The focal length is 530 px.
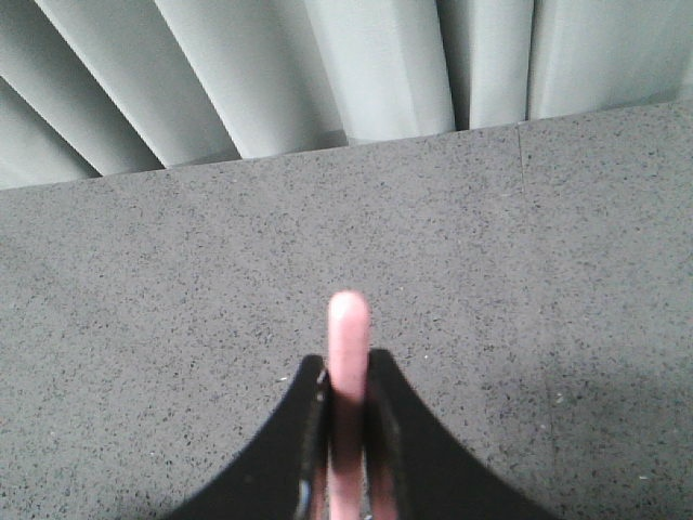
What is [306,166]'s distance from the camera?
1.436ft

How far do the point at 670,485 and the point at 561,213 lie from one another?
16.6 cm

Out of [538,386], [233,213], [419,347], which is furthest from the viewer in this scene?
[233,213]

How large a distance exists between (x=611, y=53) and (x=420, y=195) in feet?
0.509

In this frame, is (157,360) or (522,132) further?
(522,132)

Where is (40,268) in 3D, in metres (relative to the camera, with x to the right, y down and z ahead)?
(-0.256, 0.017, 0.455)

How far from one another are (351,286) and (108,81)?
0.254 metres

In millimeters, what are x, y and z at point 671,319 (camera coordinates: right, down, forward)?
(178, 39, 292)

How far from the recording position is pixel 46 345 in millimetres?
403

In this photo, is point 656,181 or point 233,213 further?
point 233,213

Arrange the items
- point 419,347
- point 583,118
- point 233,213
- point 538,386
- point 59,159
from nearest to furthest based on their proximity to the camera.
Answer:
point 538,386
point 419,347
point 583,118
point 233,213
point 59,159

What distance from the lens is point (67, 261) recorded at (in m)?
0.450

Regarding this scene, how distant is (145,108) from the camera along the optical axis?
0.451m

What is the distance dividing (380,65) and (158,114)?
202mm

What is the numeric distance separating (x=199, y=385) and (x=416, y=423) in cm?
29.2

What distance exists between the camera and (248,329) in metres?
0.362

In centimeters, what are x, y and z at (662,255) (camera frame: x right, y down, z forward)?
(18.6, 0.4, 31.4)

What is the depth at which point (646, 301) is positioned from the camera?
0.988 feet

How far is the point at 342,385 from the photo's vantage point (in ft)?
0.320

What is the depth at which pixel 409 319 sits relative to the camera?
334mm

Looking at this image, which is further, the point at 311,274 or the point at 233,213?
the point at 233,213

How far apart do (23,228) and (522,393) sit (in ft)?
1.475

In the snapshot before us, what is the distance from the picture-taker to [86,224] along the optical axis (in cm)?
47.1
